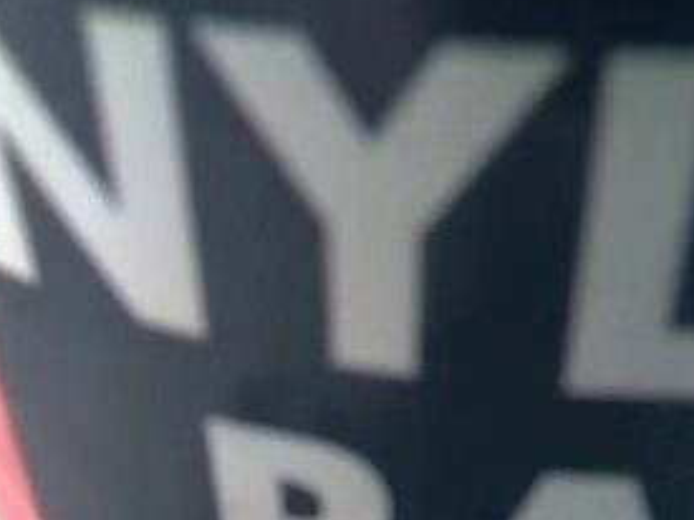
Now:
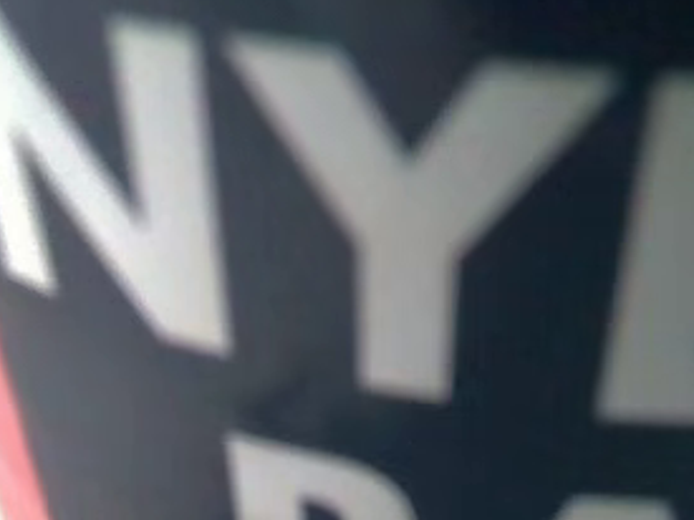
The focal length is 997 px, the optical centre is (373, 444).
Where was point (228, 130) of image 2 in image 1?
moved
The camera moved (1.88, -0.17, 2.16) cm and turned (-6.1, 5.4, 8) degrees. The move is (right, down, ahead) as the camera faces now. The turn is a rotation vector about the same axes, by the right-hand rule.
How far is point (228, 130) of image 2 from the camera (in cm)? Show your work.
In image 1: it moved, so can't triangulate
Depth ≈ 3.8 cm
